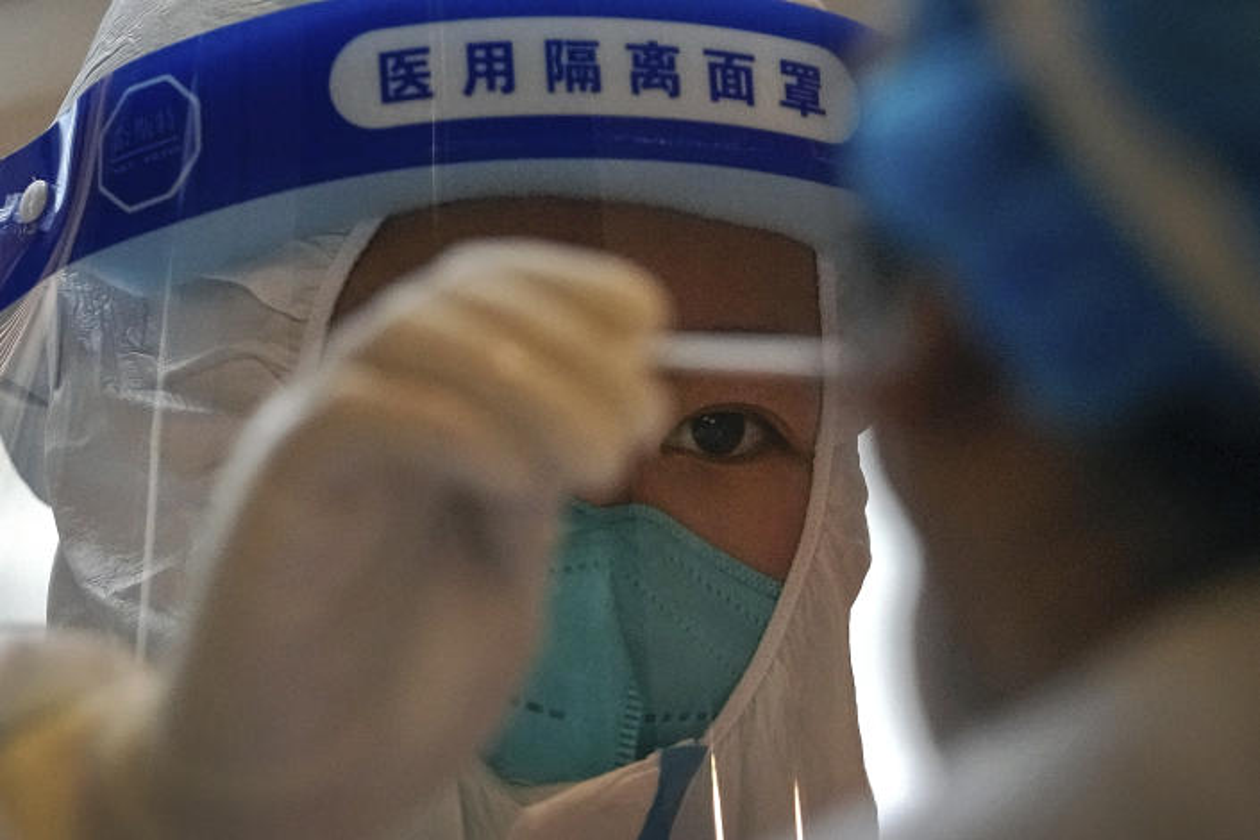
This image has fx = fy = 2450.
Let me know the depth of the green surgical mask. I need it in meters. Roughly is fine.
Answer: Looks like 0.63 meters.
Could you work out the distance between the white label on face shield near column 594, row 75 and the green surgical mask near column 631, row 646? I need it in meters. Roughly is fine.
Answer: They're about 0.15 meters apart.
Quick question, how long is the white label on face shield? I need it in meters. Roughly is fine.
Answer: Estimated 0.14 meters.
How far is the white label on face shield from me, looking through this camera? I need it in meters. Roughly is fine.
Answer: I'd estimate 0.65 meters.
